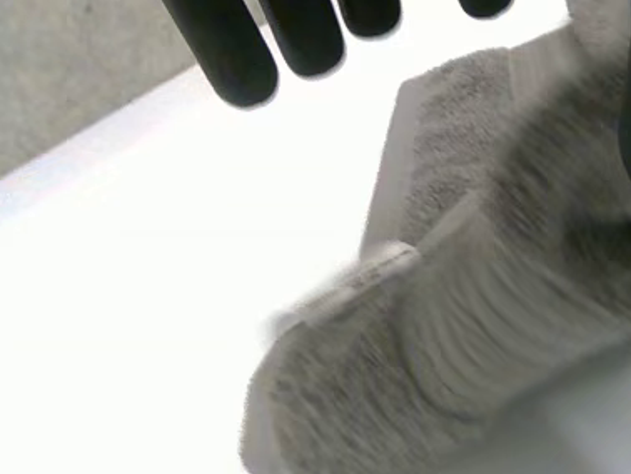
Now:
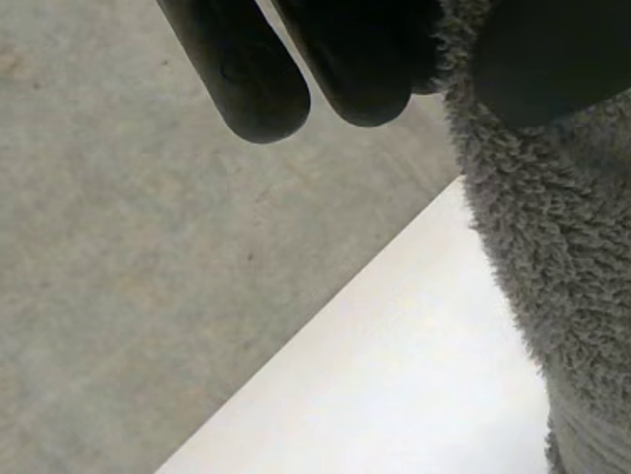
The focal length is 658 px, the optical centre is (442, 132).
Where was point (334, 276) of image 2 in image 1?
[183, 53]
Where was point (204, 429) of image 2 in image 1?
[7, 178]
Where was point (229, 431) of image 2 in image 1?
[30, 181]
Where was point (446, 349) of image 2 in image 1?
[264, 128]
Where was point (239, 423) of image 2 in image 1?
[43, 175]
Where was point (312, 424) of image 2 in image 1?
[111, 182]
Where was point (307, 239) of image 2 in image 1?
[159, 6]
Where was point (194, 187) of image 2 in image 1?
out of view
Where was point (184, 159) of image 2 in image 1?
out of view
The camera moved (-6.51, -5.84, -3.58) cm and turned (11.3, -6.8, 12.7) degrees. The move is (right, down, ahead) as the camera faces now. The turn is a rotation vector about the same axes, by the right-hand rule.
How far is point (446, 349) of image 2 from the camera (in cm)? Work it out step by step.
Match in image 1: (264, 128)
Lens distortion: small
Corrected for the turn = (264, 128) rotated by (-11.3, 6.8, -12.7) degrees = (360, 288)
Parallax in x = 360 - 446 = -86 px
Pixels from centre = 360 - 442 = -82 px
Depth = (focal length * move right - pixels from centre * move ahead) / parallax = (658 * (-6.51) - (-82) * (-3.58)) / (-86) = (-4283.58 - 293.56) / (-86) = -4577.14 / (-86) = 53.2 cm
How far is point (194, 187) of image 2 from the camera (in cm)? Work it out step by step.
Match in image 1: out of view, so can't triangulate
Estimated depth ~ 70.8 cm
